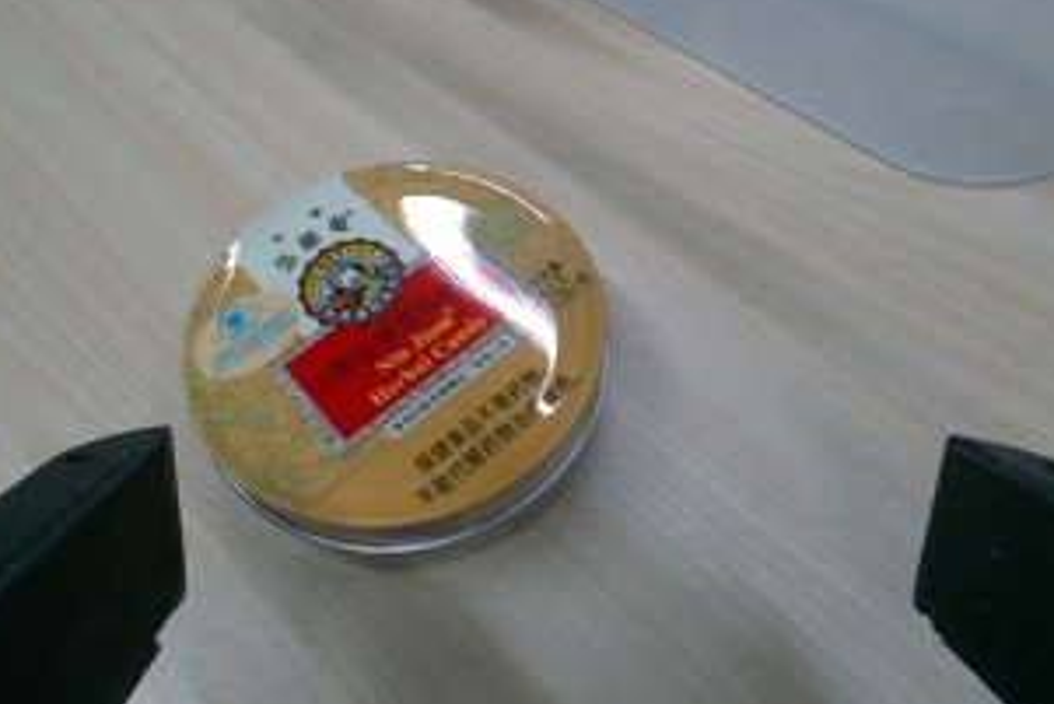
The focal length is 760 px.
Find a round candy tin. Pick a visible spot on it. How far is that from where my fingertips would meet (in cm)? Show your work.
Where the fingertips would meet: at (531, 439), depth ≈ 11.2 cm
Round candy tin: at (397, 330), depth ≈ 12.3 cm
Forward = object depth − fingertip depth = 12.3 − 11.2 = 1.1 cm
Right of the fingertips ≈ -2.1 cm
Down from the fingertips ≈ -1.7 cm
Total distance = √(forward² + right² + down²) = √(1.1² + (-2.1)² + (-1.7)²) = 2.9 cm
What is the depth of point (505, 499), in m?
0.112
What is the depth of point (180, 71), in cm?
19.3
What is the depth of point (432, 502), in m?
0.109
